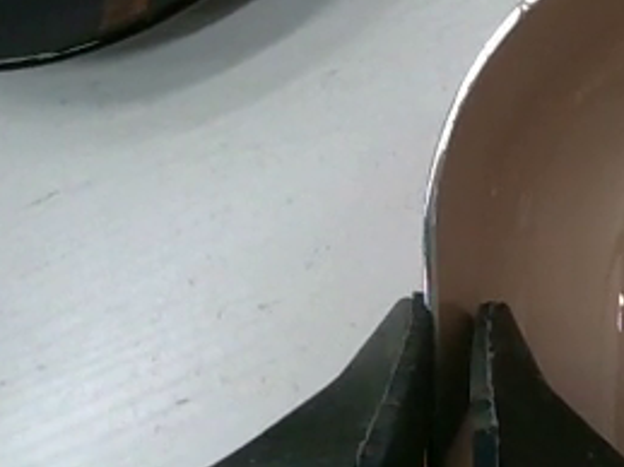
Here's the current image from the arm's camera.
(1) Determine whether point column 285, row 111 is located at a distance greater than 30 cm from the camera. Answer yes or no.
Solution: no
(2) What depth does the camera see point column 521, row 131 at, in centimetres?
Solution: 15.8
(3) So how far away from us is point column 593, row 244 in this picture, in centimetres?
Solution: 16.7
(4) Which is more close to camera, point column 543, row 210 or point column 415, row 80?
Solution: point column 543, row 210
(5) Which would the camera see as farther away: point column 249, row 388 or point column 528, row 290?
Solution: point column 249, row 388
